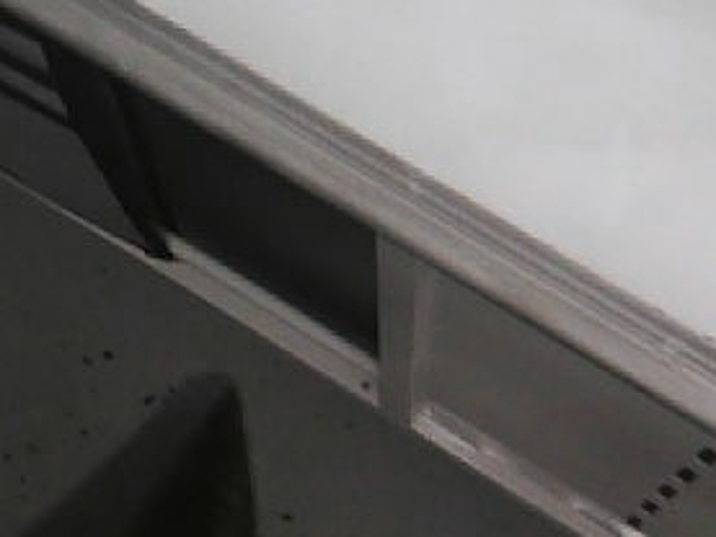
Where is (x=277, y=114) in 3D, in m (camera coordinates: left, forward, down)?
(0.020, 0.324, -0.039)

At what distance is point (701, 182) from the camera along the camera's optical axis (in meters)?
0.282

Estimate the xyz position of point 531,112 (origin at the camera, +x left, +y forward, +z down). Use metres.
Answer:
(-0.040, 0.294, -0.036)

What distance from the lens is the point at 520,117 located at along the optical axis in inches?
11.63

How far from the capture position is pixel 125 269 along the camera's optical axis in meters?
1.195

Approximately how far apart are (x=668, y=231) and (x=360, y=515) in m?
0.861

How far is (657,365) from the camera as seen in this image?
304mm

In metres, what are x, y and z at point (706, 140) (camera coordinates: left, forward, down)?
(-0.078, 0.277, -0.028)

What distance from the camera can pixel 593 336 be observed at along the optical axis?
0.308 meters

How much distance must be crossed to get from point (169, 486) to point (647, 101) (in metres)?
0.207

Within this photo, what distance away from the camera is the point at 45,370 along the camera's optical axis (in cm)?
116.9

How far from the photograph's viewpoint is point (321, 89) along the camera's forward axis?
0.316 m

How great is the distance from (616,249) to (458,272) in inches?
1.60

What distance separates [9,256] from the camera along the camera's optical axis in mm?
1203

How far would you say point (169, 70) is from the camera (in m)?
0.331
